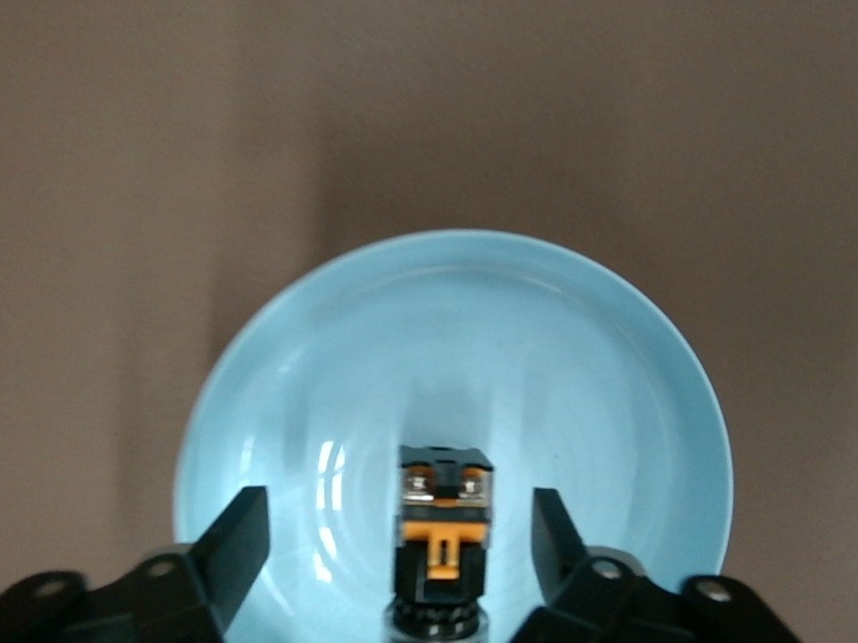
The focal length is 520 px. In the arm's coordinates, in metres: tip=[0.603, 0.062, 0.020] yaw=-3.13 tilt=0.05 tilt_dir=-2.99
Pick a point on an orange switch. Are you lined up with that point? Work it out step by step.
Orange switch: at (443, 537)
Going straight down, the gripper lands at: (400, 523)
Error right in the picture ≈ 0.012 m
Error up in the picture ≈ 0.001 m
Picture right, in the arm's axes = (cos(yaw), sin(yaw)) = (cos(-3.13), sin(-3.13)) = (-1.000, -0.012)
Picture up, in the arm's axes = (-sin(yaw), cos(yaw)) = (0.012, -1.000)
Move = error right × picture right + error up × picture up = 0.012 × (-1.000, -0.012) + 0.001 × (0.012, -1.000) = (-0.012, -0.001) m
Target = tip + move = (0.603, 0.062) + (-0.012, -0.001) = (0.591, 0.061) m
Distance to move = √((-0.012)² + (-0.001)²) = 0.012 m
Lined up (within 0.02 m)? 0.012 < 0.02, so yes
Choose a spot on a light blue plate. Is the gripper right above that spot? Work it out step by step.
Light blue plate: at (577, 377)
Going straight down, the gripper lands at: (400, 523)
Error right in the picture ≈ 0.063 m
Error up in the picture ≈ 0.041 m
Picture right, in the arm's axes = (cos(yaw), sin(yaw)) = (cos(-3.13), sin(-3.13)) = (-1.000, -0.012)
Picture up, in the arm's axes = (-sin(yaw), cos(yaw)) = (0.012, -1.000)
Move = error right × picture right + error up × picture up = 0.063 × (-1.000, -0.012) + 0.041 × (0.012, -1.000) = (-0.063, -0.042) m
Target = tip + move = (0.603, 0.062) + (-0.063, -0.042) = (0.540, 0.020) m
Distance to move = √((-0.063)² + (-0.042)²) = 0.076 m
Lined up (within 0.02 m)? 0.076 ≥ 0.02, so no
